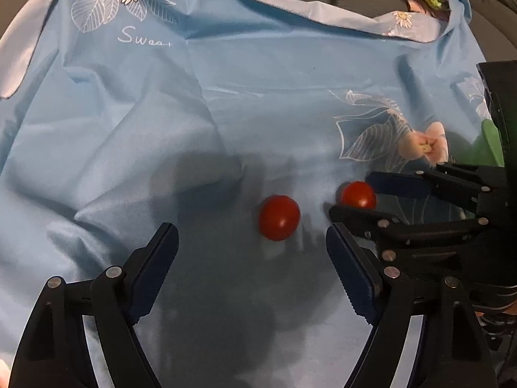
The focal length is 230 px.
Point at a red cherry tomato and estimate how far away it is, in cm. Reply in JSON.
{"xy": [280, 212], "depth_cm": 13.8}
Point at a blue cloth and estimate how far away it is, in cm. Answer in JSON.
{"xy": [191, 102], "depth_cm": 18.2}
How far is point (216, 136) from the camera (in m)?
0.158
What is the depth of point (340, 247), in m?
0.094
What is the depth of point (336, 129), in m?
0.172
